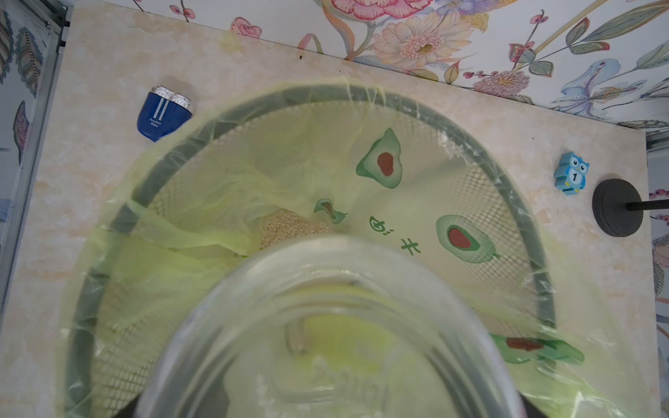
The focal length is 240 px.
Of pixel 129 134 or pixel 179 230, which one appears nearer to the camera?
pixel 179 230

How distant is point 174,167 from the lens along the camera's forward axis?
10.8 cm

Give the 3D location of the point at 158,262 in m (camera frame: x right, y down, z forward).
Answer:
(-0.087, 0.025, 0.120)

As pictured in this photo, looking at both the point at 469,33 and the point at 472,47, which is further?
the point at 472,47

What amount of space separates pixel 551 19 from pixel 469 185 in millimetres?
334

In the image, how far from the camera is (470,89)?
463 mm

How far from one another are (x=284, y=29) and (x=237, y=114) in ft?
1.077

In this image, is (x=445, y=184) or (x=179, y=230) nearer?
(x=179, y=230)

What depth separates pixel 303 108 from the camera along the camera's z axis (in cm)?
12.6

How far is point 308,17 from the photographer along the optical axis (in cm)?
33.7

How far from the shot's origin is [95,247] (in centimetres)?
9.5

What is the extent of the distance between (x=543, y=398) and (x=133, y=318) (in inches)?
8.08

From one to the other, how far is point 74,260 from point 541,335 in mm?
489

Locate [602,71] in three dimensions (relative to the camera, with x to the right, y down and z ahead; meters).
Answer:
(0.433, -0.208, 0.396)

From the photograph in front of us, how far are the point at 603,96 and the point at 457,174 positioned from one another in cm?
55.2

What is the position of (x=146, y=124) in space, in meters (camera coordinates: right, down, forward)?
(-0.252, -0.106, 0.321)

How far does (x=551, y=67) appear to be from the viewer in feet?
1.295

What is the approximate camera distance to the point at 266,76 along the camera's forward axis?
38.3 cm

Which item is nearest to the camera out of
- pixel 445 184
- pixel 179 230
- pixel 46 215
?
pixel 179 230

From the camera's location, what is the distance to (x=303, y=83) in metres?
0.118

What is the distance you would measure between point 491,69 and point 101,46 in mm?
601

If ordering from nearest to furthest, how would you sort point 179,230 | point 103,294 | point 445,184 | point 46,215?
point 103,294 → point 179,230 → point 445,184 → point 46,215

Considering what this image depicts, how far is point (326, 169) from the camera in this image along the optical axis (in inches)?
7.29
